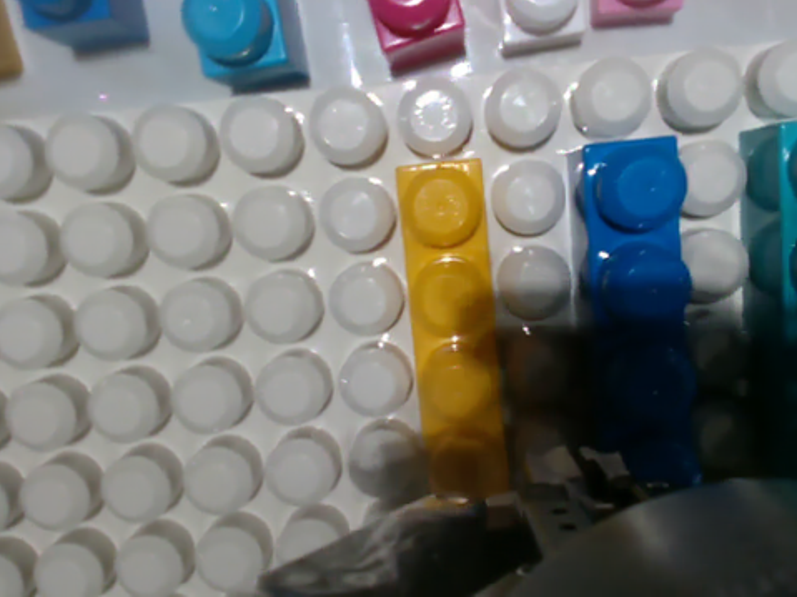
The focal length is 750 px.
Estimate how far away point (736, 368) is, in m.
0.282
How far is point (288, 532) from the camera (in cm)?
29.7
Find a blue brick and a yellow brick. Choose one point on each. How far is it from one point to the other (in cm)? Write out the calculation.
Blue brick: pixel (242, 30), depth ~ 25.0 cm
Yellow brick: pixel (441, 187), depth ~ 26.1 cm
Gap across the image ~ 8.2 cm
Depth gap = 26.1 - 25.0 = 1.1 cm
Distance = sqrt(gap across the image**2 + depth gap**2) = sqrt(8.2**2 + 1.1**2) = 8.3 cm
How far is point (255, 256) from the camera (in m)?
0.280
